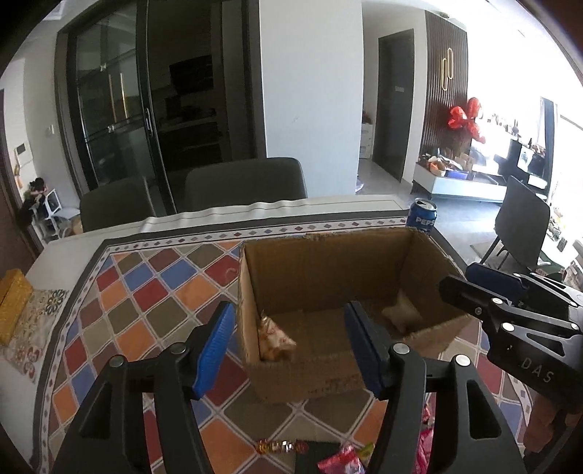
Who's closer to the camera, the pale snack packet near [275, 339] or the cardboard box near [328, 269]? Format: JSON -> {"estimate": "pale snack packet"}
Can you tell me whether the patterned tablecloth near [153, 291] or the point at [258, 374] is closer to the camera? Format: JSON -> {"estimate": "point at [258, 374]"}
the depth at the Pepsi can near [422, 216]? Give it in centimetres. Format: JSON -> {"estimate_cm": 39.6}
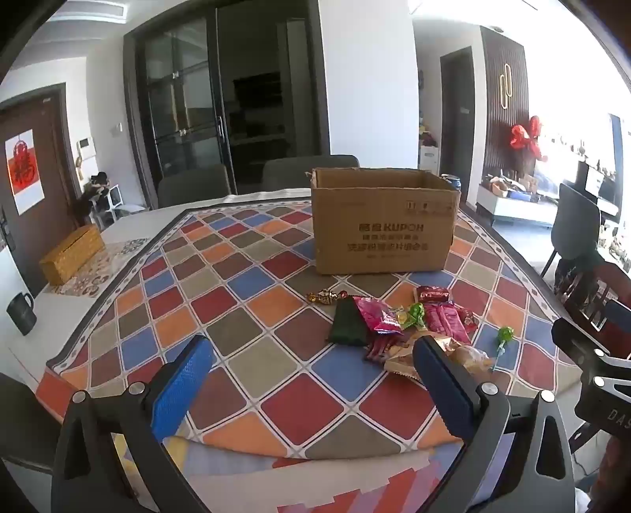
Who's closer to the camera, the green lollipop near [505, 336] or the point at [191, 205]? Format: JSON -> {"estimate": "green lollipop near [505, 336]"}
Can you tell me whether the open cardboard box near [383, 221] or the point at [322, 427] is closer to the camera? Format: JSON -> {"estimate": "point at [322, 427]"}
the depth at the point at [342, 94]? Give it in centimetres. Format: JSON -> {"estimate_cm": 120.0}
